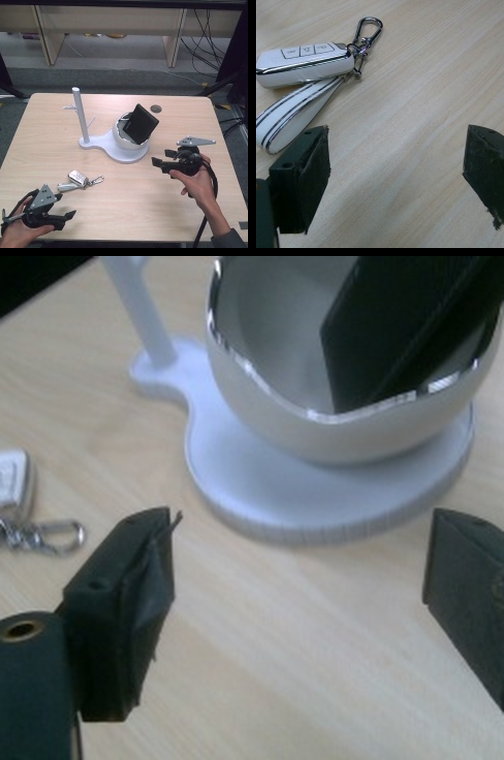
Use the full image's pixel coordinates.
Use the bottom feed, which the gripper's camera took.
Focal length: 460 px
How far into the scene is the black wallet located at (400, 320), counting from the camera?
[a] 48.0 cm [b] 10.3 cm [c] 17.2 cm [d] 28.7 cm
c
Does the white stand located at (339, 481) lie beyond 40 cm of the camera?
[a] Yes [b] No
b
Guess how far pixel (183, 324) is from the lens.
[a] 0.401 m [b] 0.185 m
a
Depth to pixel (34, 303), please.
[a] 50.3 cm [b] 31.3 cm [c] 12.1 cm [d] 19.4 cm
a
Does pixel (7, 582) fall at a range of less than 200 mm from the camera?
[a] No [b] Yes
a
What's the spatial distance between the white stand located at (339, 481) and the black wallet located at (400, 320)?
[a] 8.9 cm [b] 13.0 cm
a
